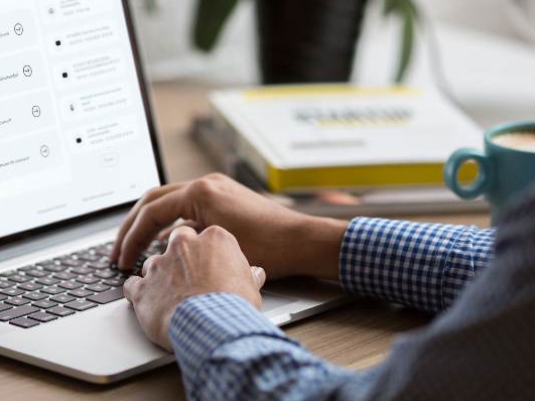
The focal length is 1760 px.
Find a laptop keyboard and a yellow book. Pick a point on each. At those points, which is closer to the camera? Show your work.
Laptop keyboard: at (44, 288), depth ≈ 120.9 cm
Yellow book: at (344, 134), depth ≈ 142.7 cm
Compare the depths: 120.9 < 142.7
Answer: laptop keyboard
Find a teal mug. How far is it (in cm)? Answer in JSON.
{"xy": [515, 159], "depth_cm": 127.0}
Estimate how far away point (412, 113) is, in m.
1.48
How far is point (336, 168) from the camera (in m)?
1.37
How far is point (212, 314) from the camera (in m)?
1.08
